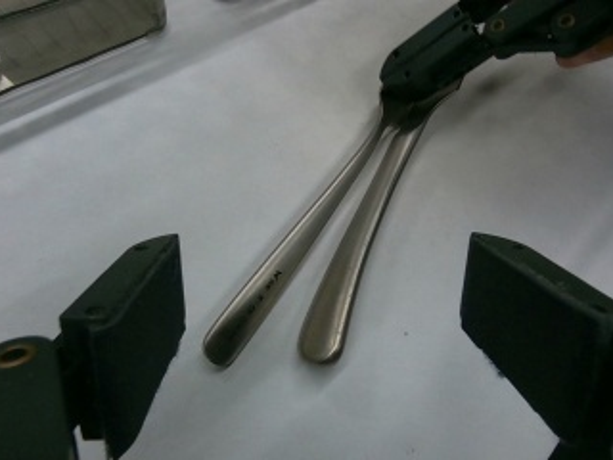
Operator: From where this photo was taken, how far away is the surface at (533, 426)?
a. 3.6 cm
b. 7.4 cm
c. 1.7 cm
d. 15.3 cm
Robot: d. 15.3 cm
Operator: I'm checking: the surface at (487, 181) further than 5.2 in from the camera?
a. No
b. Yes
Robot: b. Yes
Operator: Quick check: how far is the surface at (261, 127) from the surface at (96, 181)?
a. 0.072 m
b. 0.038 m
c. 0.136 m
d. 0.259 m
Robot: a. 0.072 m
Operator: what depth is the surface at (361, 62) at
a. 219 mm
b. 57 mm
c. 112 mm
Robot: a. 219 mm
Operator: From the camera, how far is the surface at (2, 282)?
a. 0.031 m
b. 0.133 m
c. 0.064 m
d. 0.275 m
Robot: b. 0.133 m
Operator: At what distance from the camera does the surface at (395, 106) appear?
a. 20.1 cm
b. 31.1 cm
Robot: a. 20.1 cm
